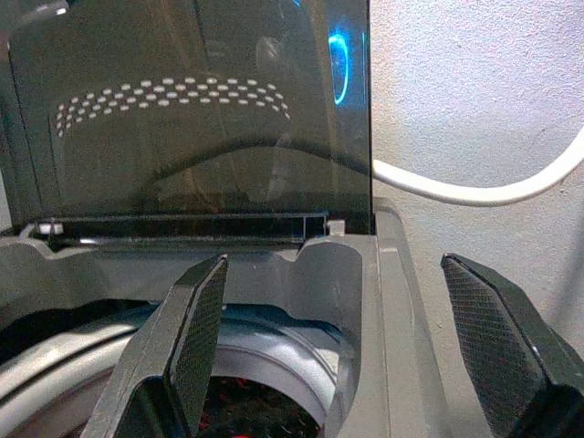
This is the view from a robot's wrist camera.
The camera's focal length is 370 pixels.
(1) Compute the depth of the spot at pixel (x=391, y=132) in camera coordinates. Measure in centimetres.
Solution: About 48.6 centimeters.
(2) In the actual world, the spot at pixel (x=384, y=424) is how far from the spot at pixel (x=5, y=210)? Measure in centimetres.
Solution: Roughly 50.2 centimeters.
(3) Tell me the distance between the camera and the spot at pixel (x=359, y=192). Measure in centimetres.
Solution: Somewhere near 36.6 centimeters.
